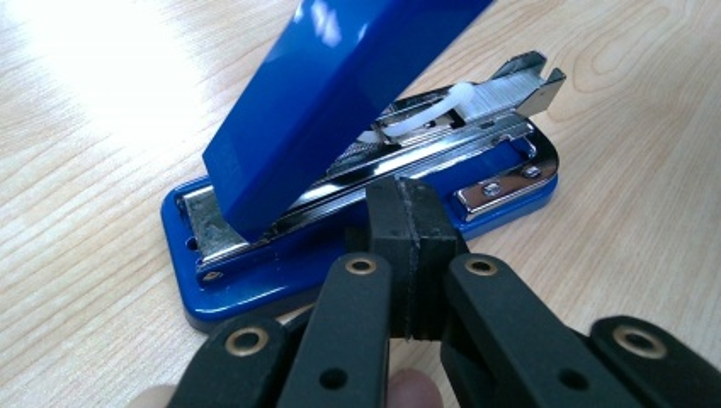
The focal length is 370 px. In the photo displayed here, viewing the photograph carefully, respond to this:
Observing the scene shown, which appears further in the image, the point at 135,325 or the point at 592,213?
the point at 592,213

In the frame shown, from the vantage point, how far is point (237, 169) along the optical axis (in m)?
0.08

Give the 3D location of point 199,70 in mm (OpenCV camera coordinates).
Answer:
(-73, -61, 166)

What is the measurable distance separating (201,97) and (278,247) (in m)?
0.09

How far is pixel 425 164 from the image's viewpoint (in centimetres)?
10.5

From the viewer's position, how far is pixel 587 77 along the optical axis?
0.610 feet

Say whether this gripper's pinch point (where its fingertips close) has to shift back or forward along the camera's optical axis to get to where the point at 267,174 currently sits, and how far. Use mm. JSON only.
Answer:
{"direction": "back", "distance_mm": 38}

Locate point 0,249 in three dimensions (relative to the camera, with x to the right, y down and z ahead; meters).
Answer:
(-0.110, 0.014, 0.112)

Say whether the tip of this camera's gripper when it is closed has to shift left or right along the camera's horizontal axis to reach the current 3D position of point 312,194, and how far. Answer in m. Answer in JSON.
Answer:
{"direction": "left", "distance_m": 0.023}

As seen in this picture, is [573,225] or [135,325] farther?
[573,225]

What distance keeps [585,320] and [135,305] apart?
135 mm

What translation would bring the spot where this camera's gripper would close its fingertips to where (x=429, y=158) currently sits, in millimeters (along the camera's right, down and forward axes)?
(10, -15, -7)

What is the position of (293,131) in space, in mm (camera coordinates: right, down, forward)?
(-13, -14, 69)

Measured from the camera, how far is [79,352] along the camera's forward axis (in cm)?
9.8

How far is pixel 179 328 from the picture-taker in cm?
10.3

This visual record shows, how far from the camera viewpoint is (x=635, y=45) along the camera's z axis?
20.5 cm

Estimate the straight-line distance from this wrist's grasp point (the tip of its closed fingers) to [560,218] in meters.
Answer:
0.07

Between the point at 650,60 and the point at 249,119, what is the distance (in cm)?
22.5

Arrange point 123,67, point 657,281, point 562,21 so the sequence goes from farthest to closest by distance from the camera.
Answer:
point 562,21 > point 123,67 > point 657,281

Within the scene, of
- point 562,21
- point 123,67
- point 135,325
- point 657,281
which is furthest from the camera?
point 562,21

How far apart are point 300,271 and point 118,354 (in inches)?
2.12

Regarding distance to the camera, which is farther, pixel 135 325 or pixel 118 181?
pixel 118 181

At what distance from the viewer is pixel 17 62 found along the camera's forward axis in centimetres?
16.0

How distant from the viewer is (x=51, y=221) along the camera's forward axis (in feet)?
0.39

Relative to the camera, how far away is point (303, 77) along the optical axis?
69 millimetres

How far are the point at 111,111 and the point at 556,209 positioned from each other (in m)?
0.18

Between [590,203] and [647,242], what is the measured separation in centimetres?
2.2
